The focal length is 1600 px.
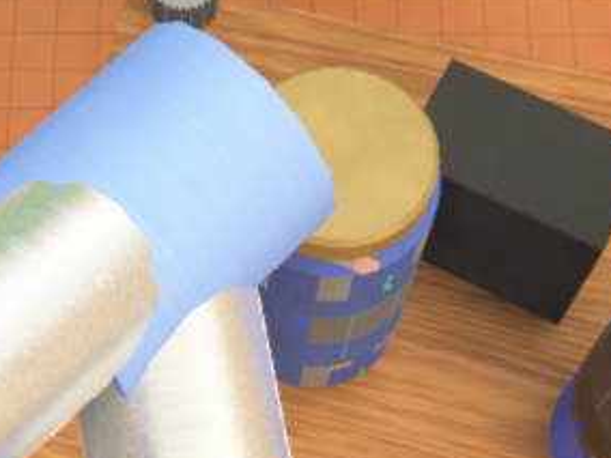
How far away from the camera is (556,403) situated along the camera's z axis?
0.634 meters

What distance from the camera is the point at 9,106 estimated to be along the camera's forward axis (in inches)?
26.55

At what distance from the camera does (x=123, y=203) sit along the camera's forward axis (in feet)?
0.995

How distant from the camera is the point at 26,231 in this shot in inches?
11.48
